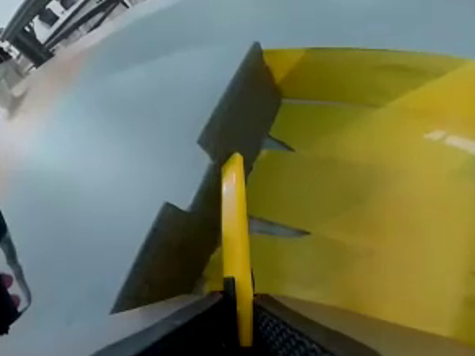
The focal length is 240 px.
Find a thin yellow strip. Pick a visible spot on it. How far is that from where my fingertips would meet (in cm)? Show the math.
Where the fingertips would meet: pixel (223, 290), depth ≈ 10.7 cm
Thin yellow strip: pixel (234, 227), depth ≈ 11.0 cm
Ahead = object depth - fingertip depth = 11.0 - 10.7 = 0.3 cm
Right of the fingertips ≈ 0.5 cm
Down from the fingertips ≈ -2.9 cm
Straight-line distance = √(ahead² + right² + down²) = √(0.3² + 0.5² + (-2.9)²) = 3.0 cm
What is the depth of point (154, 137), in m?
0.245
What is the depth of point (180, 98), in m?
0.261
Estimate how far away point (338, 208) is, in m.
0.144
